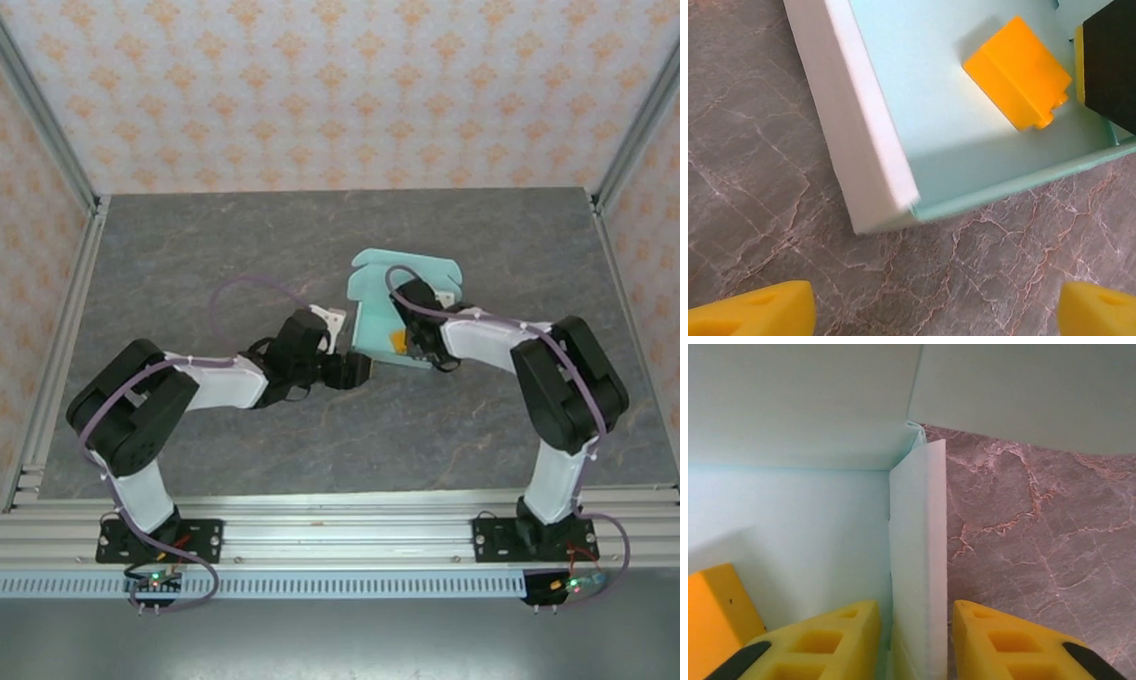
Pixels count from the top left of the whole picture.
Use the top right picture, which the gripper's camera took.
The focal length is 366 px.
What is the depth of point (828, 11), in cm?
8.8
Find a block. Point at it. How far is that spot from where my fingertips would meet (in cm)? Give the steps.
Where the fingertips would meet: at (935, 298), depth ≈ 9.4 cm
Block: at (1017, 73), depth ≈ 14.8 cm
Forward = object depth − fingertip depth = 14.8 − 9.4 = 5.4 cm
Right of the fingertips ≈ 3.4 cm
Down from the fingertips ≈ -7.2 cm
Distance = √(forward² + right² + down²) = √(5.4² + 3.4² + (-7.2)²) = 9.6 cm
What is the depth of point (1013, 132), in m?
0.160
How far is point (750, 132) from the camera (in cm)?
11.8
